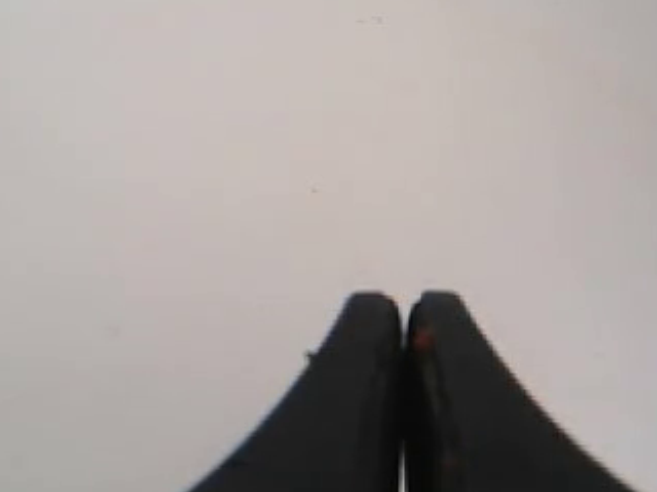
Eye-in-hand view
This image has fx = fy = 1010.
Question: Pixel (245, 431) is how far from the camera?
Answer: Pixel (245, 431) sits about 0.350m away.

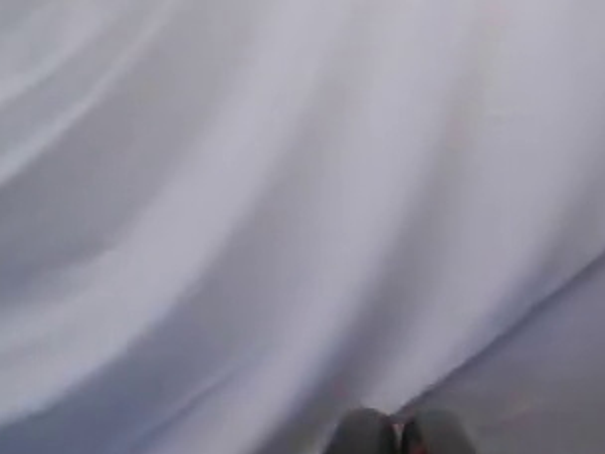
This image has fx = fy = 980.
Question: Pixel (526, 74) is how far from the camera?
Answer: Pixel (526, 74) sits about 1.165m away.

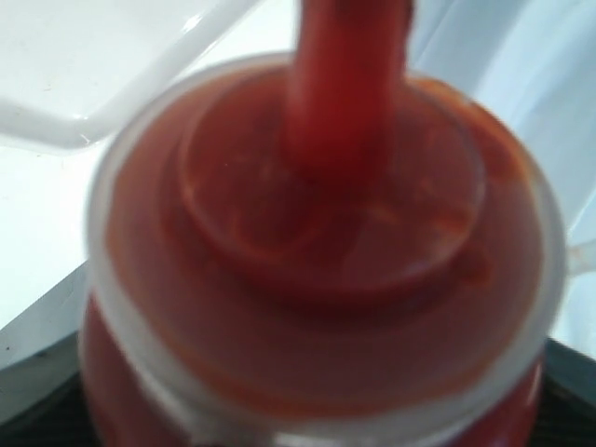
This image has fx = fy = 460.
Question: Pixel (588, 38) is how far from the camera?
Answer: Pixel (588, 38) sits about 0.770m away.

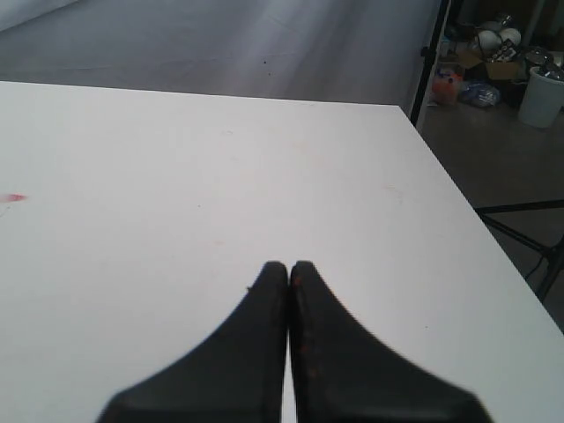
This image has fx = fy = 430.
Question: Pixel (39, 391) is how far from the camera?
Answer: Pixel (39, 391) sits about 0.268m away.

